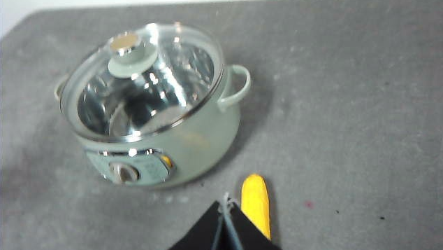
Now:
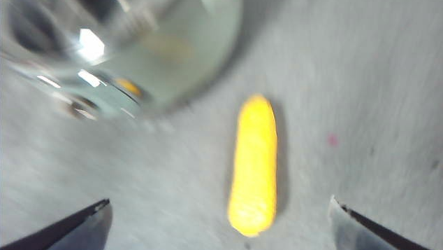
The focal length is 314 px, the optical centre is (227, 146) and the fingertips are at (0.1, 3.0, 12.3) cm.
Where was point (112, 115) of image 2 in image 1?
[147, 181]
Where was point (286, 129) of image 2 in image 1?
[275, 198]
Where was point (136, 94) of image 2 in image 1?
[168, 164]
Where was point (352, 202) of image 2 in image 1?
[328, 248]
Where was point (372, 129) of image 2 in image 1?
[336, 197]
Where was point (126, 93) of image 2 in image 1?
[162, 162]
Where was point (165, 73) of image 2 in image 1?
[189, 152]
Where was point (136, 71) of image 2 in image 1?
[169, 149]
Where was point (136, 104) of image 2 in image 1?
[166, 173]
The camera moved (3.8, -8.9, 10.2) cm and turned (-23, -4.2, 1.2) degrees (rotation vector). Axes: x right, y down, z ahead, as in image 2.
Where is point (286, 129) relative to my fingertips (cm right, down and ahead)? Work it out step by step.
Same point in image 1: (275, 198)
Lens distortion: small
Without the rotation = (275, 198) rotated by (23, 4.2, -1.2) degrees = (300, 69)
Parallax in y = 69 - 129 = -60 px
Pixels from centre = 69 - 146 = -77 px
Depth = (focal length * move down - pixels from centre * move ahead) / parallax = (314 * (-8.9) - (-77) * 10.2) / (-60) = (-2794.6 - (-785.4)) / (-60) = -2009.2 / (-60) = 33.5 cm
Right of the camera = (x - centre x) * depth / focal length = (286 - 227) * 33.5 / 314 = 6.3 cm
Down from the camera = (y - centre y) * depth / focal length = (129 - 146) * 33.5 / 314 = -1.8 cm
From the fingertips = (right, down, depth) - fingertips = (6.3, -1.8, 33.5) - (0.1, 3.0, 12.3) = (6.2, -4.8, 21.2) cm
If I closed now, would that point be between the fingertips? no
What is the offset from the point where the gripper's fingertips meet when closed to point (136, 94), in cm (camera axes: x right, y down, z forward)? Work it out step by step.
Same point in image 1: (168, 164)
Lens distortion: small
Without the rotation = (168, 164) rotated by (23, 4.2, -1.2) degrees = (188, 35)
Parallax in y = 35 - 94 = -59 px
Pixels from centre = 35 - 146 = -111 px
Depth = (focal length * move down - pixels from centre * move ahead) / parallax = (314 * (-8.9) - (-111) * 10.2) / (-59) = (-2794.6 - (-1132.2)) / (-59) = -1662.4 / (-59) = 28.2 cm
Right of the camera = (x - centre x) * depth / focal length = (136 - 227) * 28.2 / 314 = -8.2 cm
Down from the camera = (y - centre y) * depth / focal length = (94 - 146) * 28.2 / 314 = -4.7 cm
From the fingertips = (right, down, depth) - fingertips = (-8.2, -4.7, 28.2) - (0.1, 3.0, 12.3) = (-8.3, -7.7, 15.9) cm
If I closed now, would that point be between the fingertips? no
